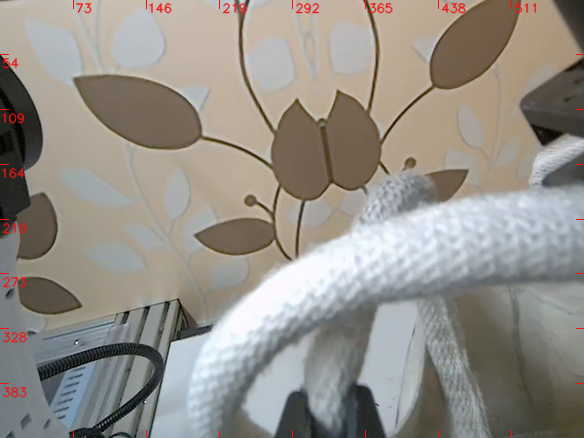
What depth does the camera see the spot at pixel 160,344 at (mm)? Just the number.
629

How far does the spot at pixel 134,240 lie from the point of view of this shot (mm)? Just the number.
637

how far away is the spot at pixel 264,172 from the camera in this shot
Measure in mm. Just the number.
600

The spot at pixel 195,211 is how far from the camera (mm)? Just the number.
621

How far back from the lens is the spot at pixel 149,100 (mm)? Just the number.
544

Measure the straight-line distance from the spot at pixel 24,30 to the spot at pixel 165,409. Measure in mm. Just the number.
430

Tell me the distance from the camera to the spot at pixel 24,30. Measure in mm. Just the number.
497

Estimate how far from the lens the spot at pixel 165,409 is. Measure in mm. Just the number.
534

